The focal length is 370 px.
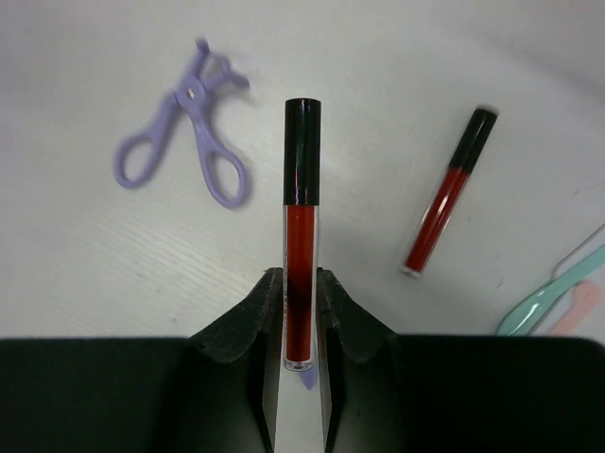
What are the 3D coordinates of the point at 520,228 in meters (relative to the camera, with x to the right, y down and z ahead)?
(0.130, 0.002, 0.216)

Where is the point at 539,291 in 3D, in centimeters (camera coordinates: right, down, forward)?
(14.1, 3.9, 21.6)

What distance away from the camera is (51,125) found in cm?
22.9

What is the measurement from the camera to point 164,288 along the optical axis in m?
0.23

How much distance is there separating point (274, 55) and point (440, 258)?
0.15 metres

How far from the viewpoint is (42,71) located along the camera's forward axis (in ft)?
0.75

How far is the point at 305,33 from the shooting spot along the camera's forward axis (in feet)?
0.71

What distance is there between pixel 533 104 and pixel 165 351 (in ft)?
0.81

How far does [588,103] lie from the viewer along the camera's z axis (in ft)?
0.69

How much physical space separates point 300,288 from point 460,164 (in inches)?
5.17

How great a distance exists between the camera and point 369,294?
0.730ft

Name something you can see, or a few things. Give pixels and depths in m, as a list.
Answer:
- red-black pencil [302, 237]: 0.137 m
- pink stick [579, 310]: 0.215 m
- mint stick [544, 297]: 0.216 m

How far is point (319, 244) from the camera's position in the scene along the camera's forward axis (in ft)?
0.73

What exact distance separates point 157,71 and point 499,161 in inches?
8.27

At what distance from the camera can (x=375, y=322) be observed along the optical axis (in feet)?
0.29

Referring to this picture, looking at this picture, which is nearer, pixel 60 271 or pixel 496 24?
pixel 496 24
